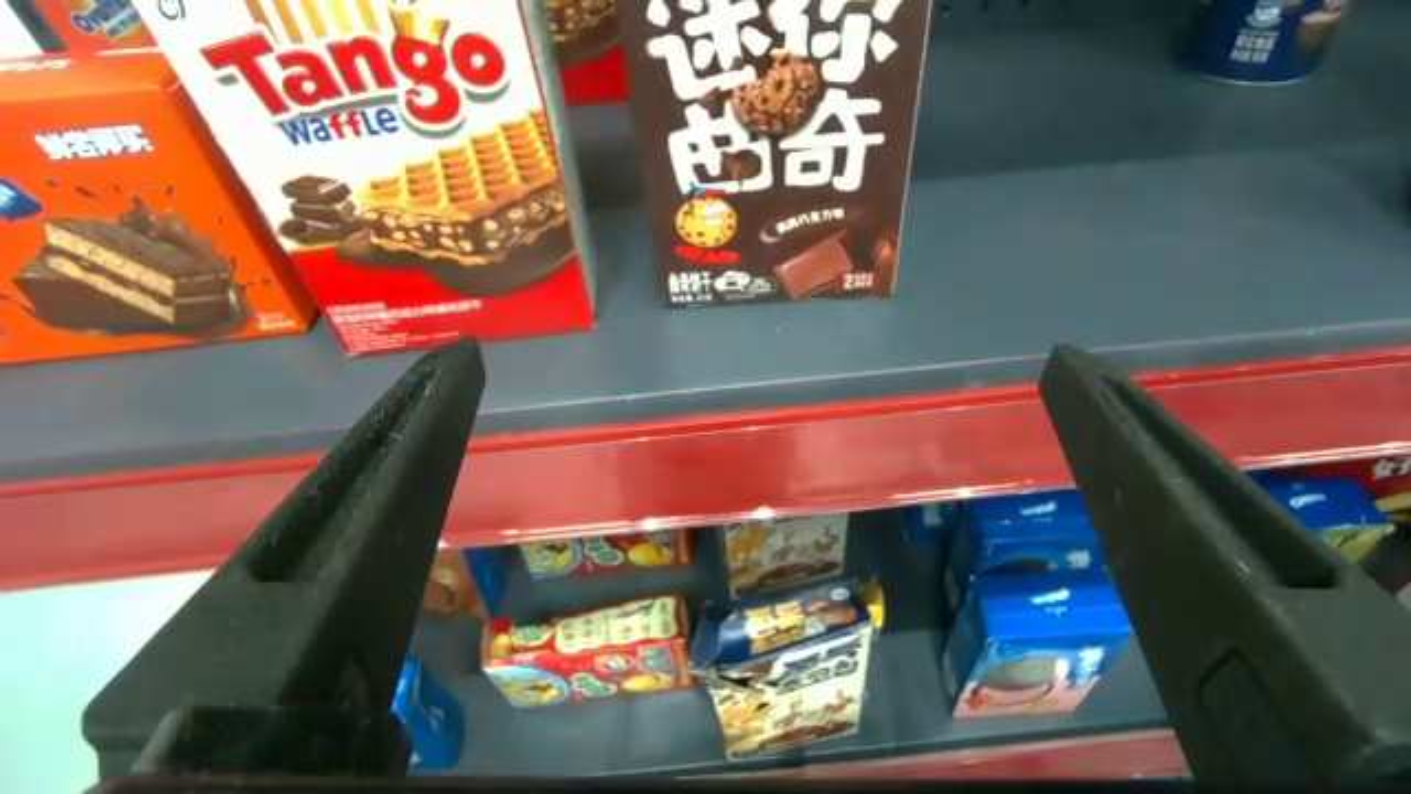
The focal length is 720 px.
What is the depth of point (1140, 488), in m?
0.096
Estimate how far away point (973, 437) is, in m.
0.252
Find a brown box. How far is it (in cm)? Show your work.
Pixel: (770, 144)
Endpoints: (640, 153), (913, 153)
Size in pixels = 913 − 640 = 273 px
True size ≈ 9.0 cm
Distance from the camera = focal length × true size ÷ size in pixels = 720 × 9.0 ÷ 273 = 23.7 cm
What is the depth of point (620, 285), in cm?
29.1
